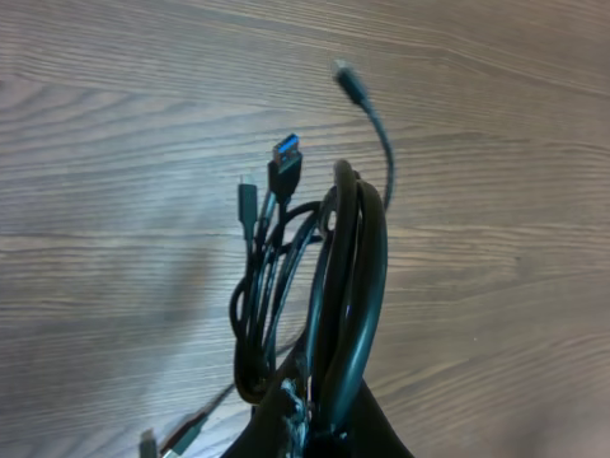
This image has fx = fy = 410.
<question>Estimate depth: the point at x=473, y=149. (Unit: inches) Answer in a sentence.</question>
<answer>In camera coordinates, the point at x=473, y=149 has a depth of 20.5 inches.</answer>
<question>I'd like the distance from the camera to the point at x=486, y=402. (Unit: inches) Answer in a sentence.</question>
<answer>Looking through the camera, the point at x=486, y=402 is about 19.8 inches away.</answer>
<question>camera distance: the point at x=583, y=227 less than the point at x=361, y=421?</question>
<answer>No</answer>
